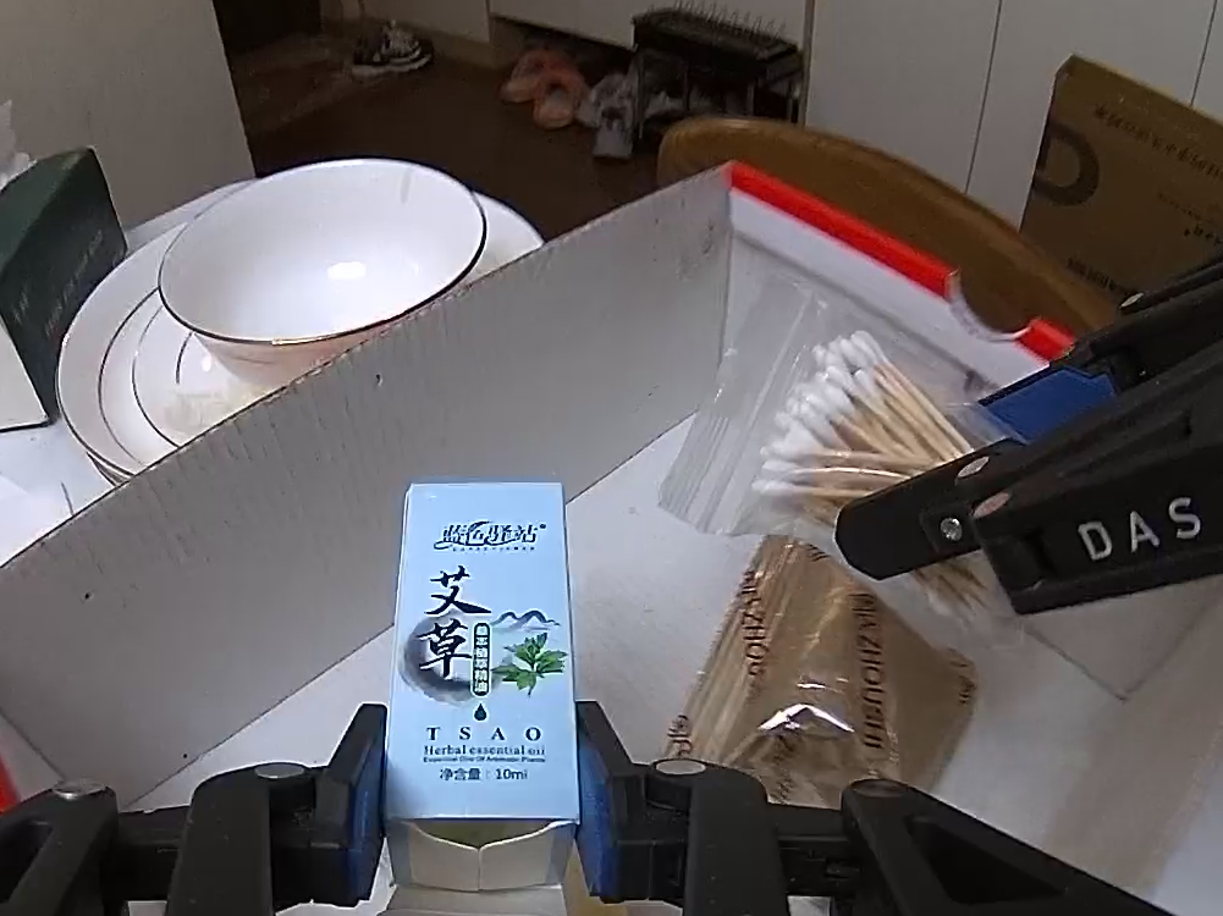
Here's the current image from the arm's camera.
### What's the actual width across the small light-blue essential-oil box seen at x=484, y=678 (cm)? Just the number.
2.9

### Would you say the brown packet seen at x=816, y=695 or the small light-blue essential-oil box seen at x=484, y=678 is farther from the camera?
brown packet

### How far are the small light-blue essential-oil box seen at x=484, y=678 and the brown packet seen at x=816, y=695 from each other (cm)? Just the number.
11.4

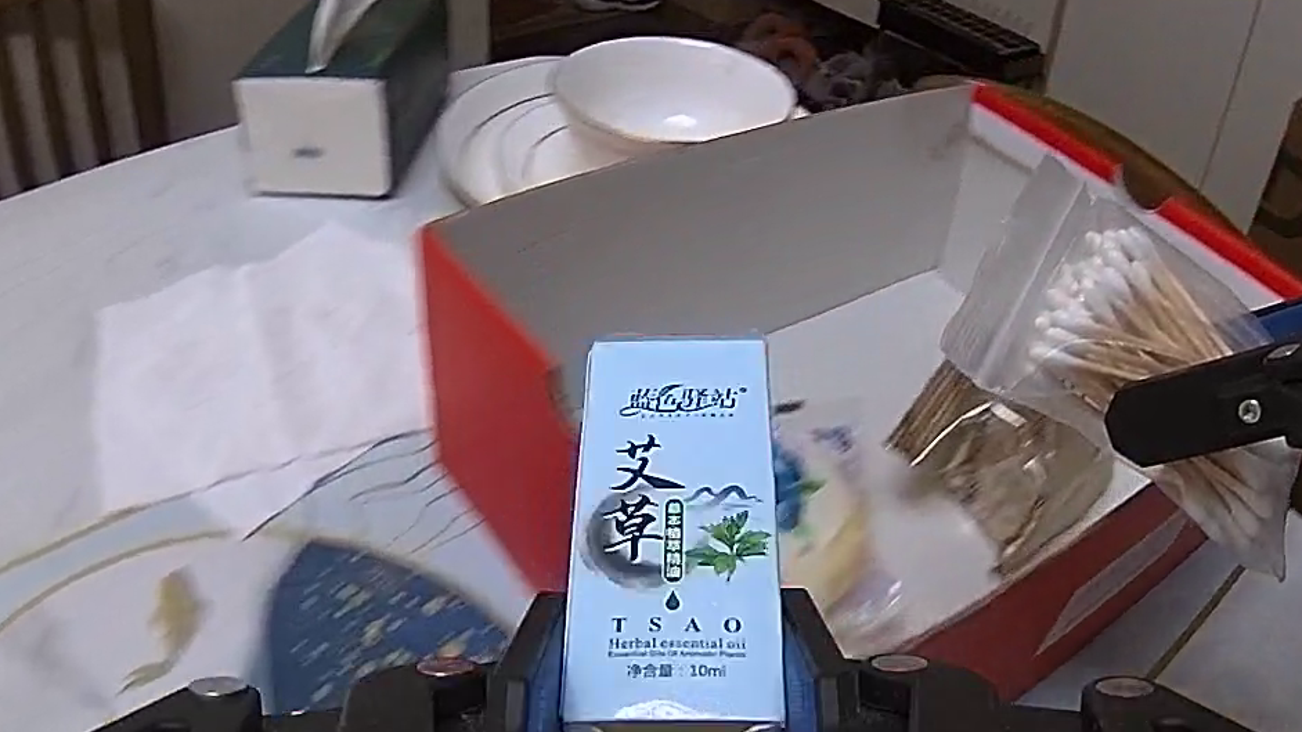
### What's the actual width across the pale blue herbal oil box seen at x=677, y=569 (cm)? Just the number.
2.9

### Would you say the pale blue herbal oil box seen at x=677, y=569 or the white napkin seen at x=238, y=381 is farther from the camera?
white napkin

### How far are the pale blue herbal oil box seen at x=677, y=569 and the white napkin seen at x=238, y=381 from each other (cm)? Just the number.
33.9

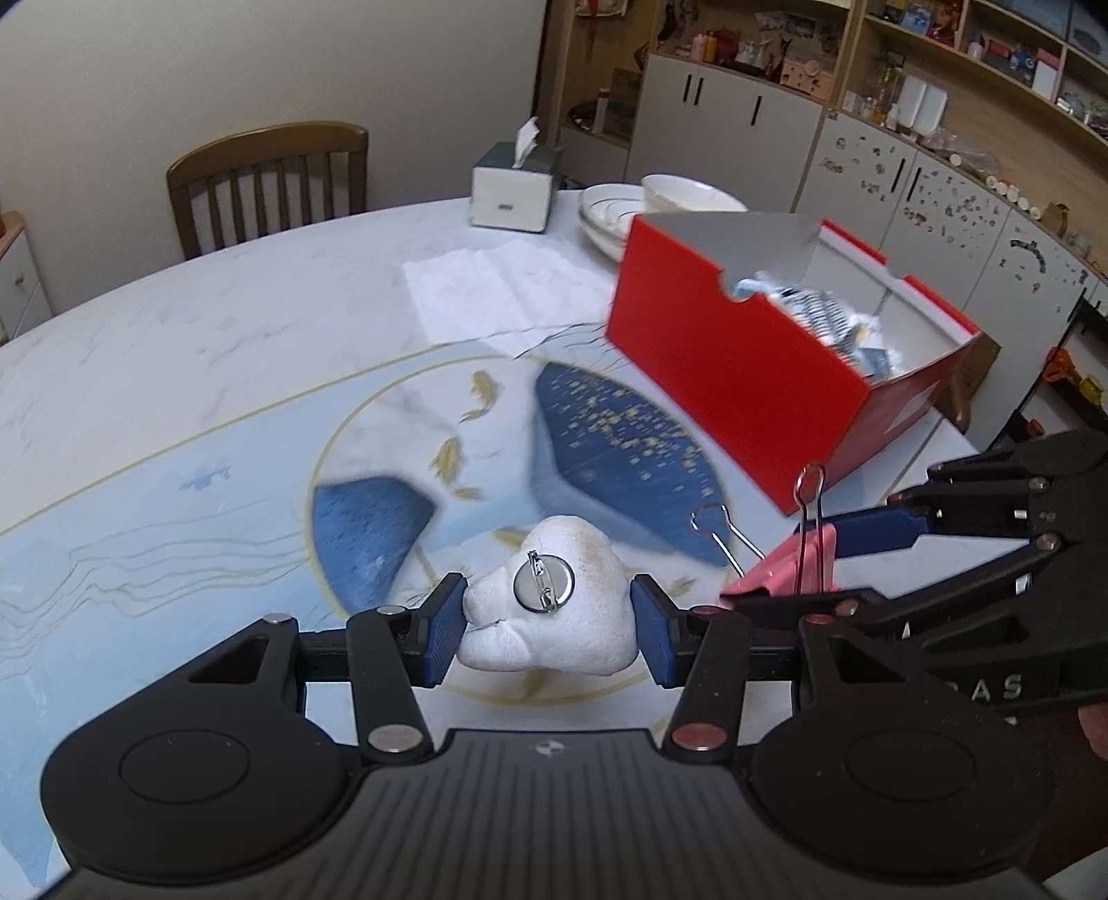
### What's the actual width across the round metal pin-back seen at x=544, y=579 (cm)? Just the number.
1.7

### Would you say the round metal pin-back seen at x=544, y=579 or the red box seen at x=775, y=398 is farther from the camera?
red box

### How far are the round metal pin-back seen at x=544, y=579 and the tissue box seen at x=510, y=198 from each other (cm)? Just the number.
48.5

